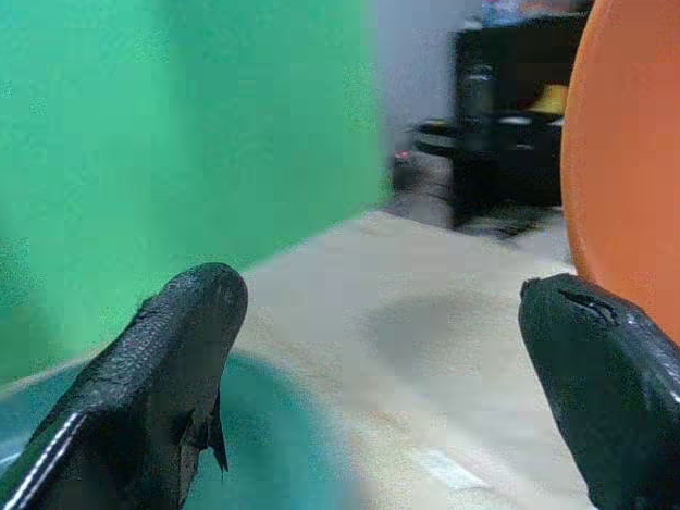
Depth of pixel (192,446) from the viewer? 7.4cm.
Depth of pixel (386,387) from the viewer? 26.0cm.
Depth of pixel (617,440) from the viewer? 6.7cm.
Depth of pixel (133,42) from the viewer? 31.9cm.
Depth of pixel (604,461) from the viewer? 7.1cm.
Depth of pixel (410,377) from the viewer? 26.6cm.
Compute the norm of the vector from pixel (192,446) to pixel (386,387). 19.9cm.
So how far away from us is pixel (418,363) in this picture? 27.8cm.
